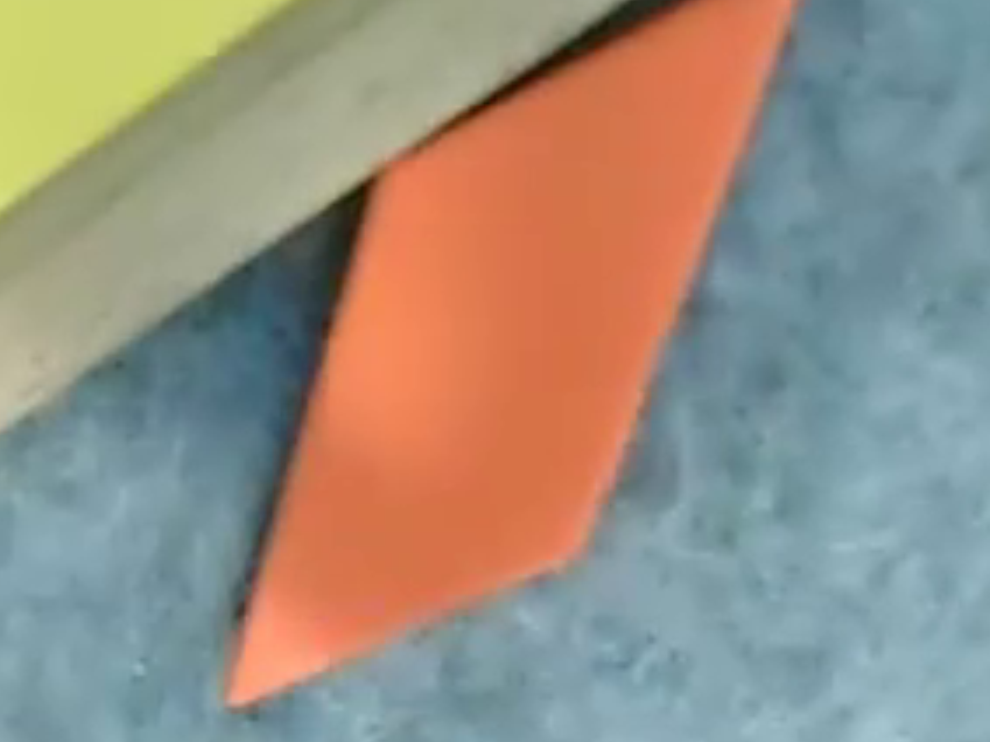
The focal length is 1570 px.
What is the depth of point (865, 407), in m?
0.134
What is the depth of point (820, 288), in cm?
13.0
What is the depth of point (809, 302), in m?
0.131
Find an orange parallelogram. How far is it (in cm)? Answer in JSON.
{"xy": [512, 316], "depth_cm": 12.3}
